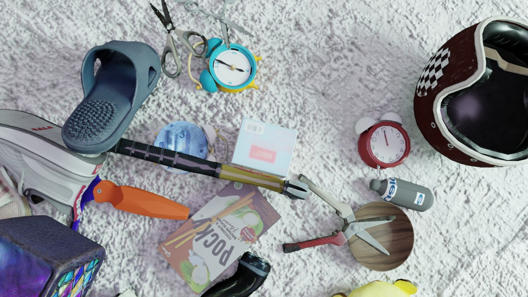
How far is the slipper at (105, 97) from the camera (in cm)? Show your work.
Opposite edges: (129, 41), (94, 154)
Physical size across the view: about 17.9 cm
Size in the image = sqrt((129 - 94)^2 + (154 - 41)^2) = 118 px
Focal length: about 380 px
Distance = focal length * physical size / size in the image = 380 * 17.9 / 118 = 57.6 cm
